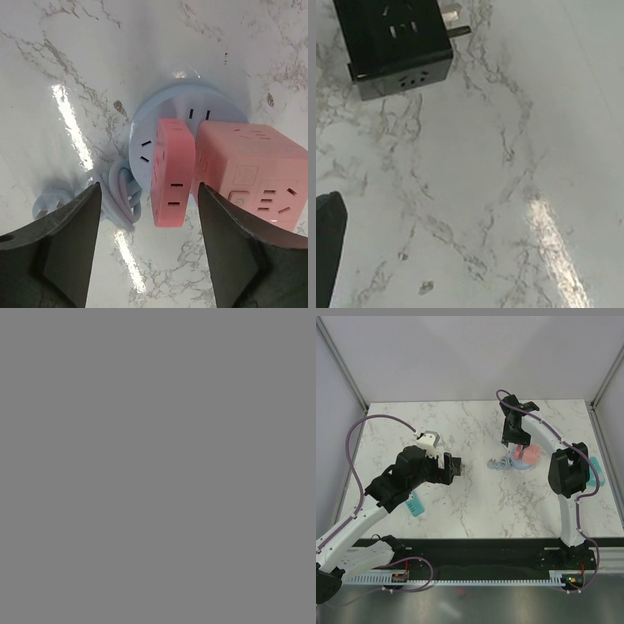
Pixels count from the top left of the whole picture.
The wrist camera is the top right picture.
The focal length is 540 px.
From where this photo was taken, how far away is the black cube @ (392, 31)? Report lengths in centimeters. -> 32 cm.
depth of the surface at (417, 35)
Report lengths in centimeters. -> 32 cm.
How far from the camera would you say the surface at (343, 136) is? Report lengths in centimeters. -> 36 cm.
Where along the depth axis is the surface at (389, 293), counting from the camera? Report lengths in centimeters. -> 35 cm.
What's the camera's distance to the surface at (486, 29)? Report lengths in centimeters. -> 38 cm.
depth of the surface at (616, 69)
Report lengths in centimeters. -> 39 cm.
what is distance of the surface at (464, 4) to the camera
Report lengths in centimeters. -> 38 cm.
